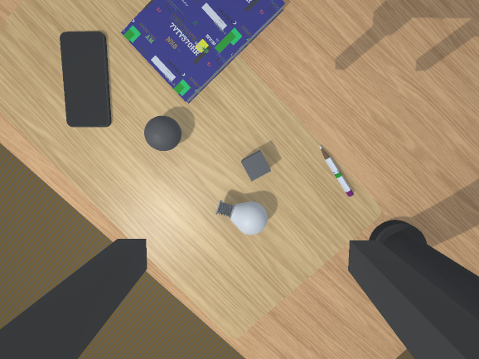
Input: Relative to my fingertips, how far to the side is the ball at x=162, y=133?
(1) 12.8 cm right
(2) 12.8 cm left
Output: 2
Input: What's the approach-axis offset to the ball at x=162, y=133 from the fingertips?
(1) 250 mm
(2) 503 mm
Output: 1
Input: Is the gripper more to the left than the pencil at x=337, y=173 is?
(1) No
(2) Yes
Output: 2
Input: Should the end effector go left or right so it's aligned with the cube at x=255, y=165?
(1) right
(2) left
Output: 1
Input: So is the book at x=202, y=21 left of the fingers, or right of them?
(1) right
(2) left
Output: 2
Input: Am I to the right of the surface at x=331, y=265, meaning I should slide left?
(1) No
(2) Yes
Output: 1
